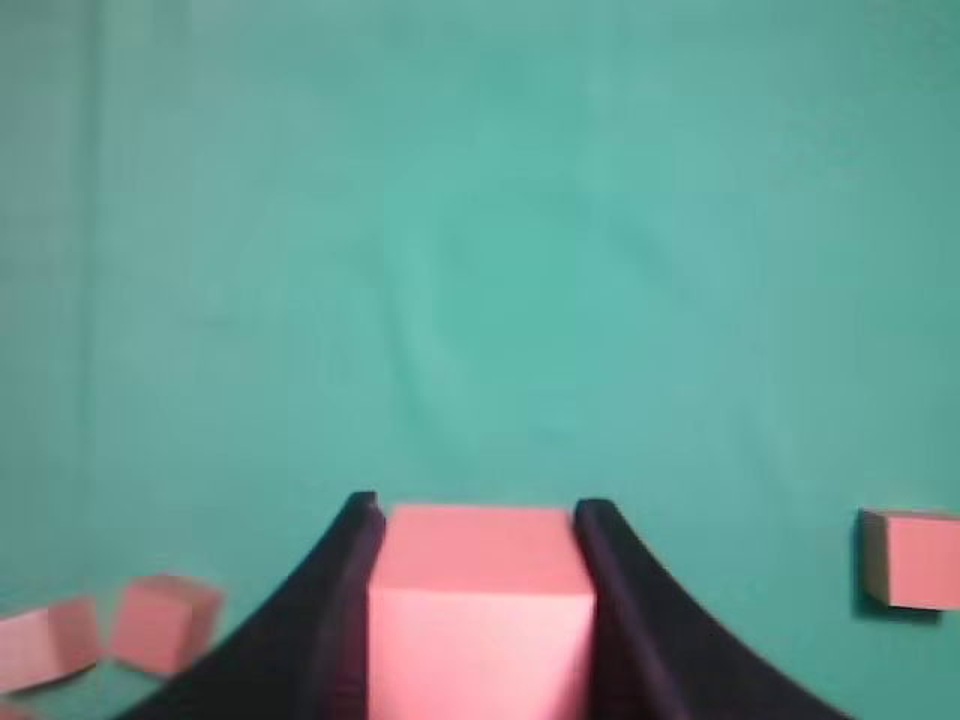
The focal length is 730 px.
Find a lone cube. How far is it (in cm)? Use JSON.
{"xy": [906, 558], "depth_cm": 26.6}
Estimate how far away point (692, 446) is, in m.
0.31
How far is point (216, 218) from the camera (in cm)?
35.9
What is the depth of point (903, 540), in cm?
26.7
